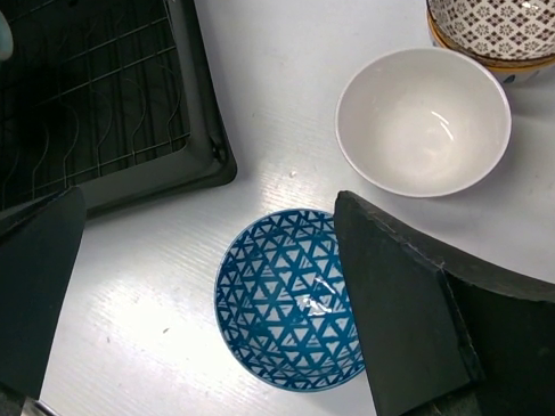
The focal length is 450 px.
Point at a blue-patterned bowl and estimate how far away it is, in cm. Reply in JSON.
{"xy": [283, 303], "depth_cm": 34.3}
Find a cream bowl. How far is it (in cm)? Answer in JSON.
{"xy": [424, 117], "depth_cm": 36.4}
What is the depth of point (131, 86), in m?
0.460
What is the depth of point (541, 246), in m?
0.320
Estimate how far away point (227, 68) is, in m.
0.460
